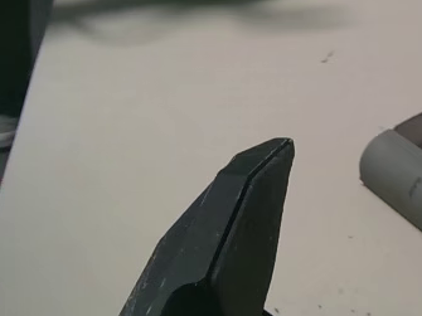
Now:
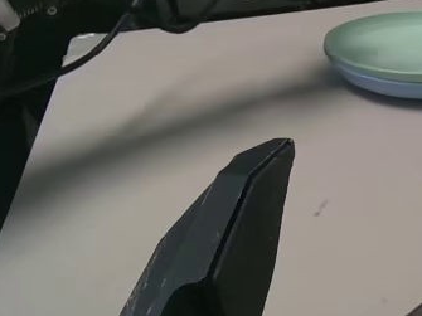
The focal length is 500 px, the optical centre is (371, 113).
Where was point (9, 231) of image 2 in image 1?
[44, 58]
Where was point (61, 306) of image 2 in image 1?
[97, 115]
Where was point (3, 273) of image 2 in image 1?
[44, 89]
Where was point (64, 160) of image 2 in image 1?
[87, 7]
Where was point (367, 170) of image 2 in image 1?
[368, 28]
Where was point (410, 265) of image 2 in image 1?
[402, 101]
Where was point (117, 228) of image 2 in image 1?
[141, 61]
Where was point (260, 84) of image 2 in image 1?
out of view
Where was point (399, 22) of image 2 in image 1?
out of view
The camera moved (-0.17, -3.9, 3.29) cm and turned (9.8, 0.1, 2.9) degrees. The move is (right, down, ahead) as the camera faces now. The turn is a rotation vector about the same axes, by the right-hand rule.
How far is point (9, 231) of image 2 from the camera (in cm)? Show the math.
In image 1: (44, 58)
Lens distortion: too large to triangulate
Estimated depth ≈ 29.0 cm
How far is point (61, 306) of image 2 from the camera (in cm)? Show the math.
In image 1: (97, 115)
Lens distortion: too large to triangulate
Estimated depth ≈ 24.4 cm
